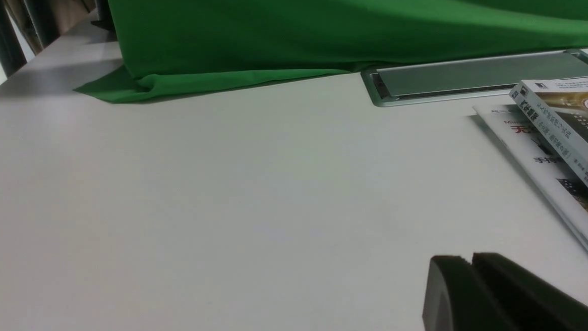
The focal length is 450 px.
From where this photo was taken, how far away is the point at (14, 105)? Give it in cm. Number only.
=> 70.1
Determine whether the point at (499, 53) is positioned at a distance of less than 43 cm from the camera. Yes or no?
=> no
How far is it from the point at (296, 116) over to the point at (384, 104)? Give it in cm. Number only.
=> 10.9
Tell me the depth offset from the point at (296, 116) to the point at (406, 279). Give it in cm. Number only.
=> -23.5
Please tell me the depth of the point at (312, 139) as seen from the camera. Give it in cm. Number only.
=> 51.6
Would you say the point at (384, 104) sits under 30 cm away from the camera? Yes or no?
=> no
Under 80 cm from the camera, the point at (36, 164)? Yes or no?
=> yes
